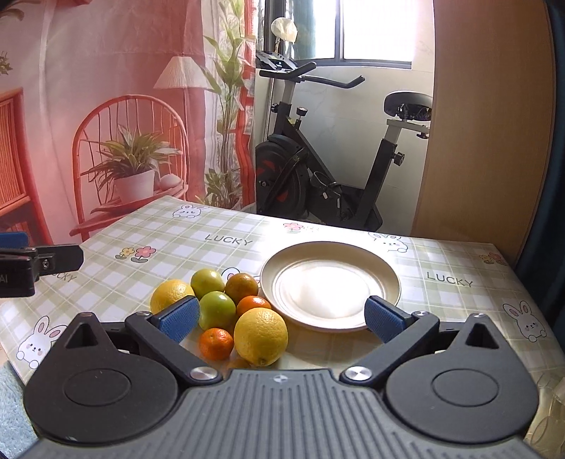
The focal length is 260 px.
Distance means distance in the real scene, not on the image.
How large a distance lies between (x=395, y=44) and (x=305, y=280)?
1383 mm

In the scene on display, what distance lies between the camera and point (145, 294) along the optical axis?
33.5 cm

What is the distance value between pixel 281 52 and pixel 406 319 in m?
1.85

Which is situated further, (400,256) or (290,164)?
(290,164)

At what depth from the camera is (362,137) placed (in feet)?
4.15

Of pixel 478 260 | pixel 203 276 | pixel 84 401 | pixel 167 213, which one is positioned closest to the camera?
pixel 84 401

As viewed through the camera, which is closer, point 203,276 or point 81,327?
point 81,327

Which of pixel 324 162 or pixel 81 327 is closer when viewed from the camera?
pixel 81 327

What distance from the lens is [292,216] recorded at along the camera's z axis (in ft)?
4.50

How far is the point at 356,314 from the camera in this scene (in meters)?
0.31

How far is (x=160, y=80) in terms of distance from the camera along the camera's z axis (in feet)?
2.15

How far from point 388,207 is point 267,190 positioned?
653 mm

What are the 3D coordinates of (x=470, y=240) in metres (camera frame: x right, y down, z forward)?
(0.456, 0.018, 0.515)

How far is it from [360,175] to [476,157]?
36.45 inches

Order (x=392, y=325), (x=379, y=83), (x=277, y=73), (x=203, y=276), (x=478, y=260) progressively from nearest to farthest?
(x=392, y=325), (x=203, y=276), (x=478, y=260), (x=277, y=73), (x=379, y=83)

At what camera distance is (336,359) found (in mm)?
255

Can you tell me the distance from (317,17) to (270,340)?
178.6 cm

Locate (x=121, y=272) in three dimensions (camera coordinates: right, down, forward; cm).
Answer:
(-26.2, 6.5, 37.4)

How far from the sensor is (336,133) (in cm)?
135.4

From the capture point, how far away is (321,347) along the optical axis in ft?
0.89

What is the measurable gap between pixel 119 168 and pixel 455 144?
875 mm

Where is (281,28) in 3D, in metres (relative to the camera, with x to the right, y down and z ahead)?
(0.006, -1.287, 1.287)

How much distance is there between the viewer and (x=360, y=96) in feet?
3.83
